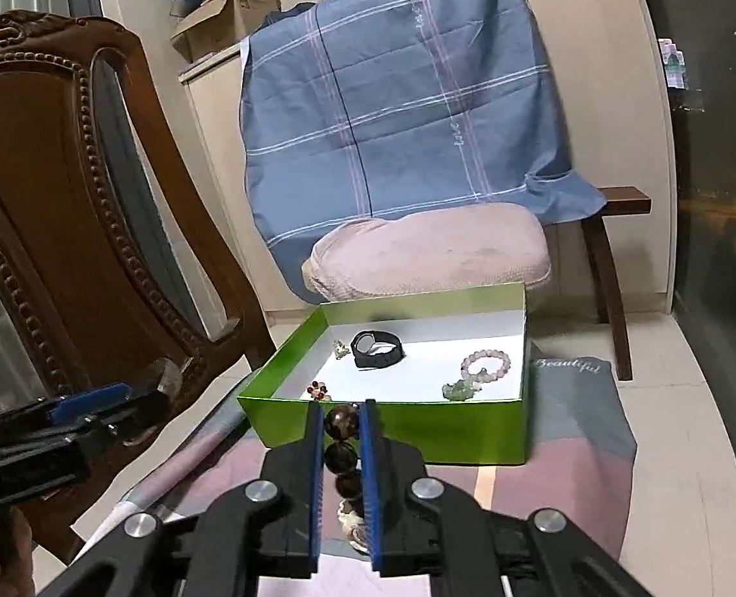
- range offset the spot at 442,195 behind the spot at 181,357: 25.1 in.
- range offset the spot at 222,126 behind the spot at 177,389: 42.7 in.
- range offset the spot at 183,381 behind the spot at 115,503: 3.8 in.
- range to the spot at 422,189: 41.9 in.
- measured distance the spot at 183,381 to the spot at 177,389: 9.2 in.
